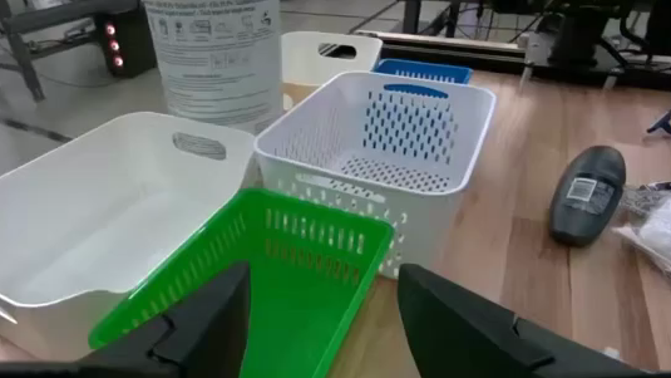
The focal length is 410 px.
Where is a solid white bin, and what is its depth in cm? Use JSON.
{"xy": [47, 243], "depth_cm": 31.6}
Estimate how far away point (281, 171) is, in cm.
27.8
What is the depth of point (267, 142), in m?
0.311
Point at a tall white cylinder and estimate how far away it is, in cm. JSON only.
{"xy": [215, 24], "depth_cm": 29.4}
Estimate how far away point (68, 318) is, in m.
0.198
